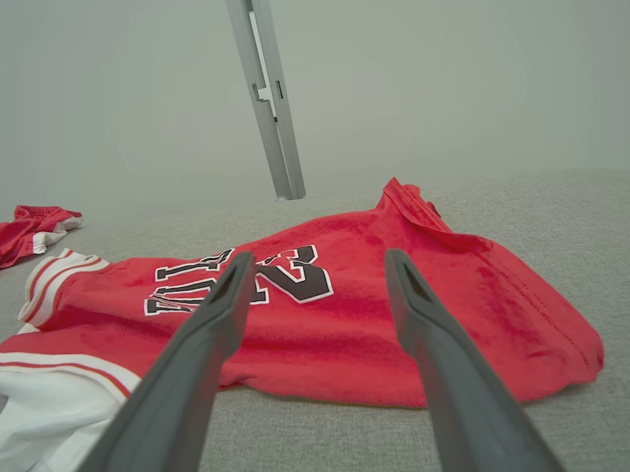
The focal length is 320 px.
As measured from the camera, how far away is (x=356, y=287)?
246 millimetres

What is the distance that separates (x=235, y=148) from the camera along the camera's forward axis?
2.466 feet

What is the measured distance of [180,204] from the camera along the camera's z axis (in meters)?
0.838

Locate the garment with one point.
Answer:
(386, 314)

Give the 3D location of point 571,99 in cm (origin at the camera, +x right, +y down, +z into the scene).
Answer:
(51.2, -27.1, 63.6)

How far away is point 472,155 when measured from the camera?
2.314 feet

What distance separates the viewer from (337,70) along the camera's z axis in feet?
2.100

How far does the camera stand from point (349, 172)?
747 mm

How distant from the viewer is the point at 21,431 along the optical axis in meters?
0.182

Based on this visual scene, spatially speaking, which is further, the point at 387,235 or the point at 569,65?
the point at 569,65

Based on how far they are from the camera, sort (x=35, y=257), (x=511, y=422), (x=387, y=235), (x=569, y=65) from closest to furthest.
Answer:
(x=511, y=422)
(x=387, y=235)
(x=35, y=257)
(x=569, y=65)

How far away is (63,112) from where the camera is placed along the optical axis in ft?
2.395

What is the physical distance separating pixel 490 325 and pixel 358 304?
0.088 m

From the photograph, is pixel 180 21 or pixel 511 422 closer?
pixel 511 422

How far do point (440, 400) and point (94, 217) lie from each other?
3.395 ft

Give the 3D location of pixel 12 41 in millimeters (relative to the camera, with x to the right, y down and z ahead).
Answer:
(-661, -427, 655)

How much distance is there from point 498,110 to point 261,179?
53.3 centimetres

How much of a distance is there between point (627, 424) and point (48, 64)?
3.381 ft
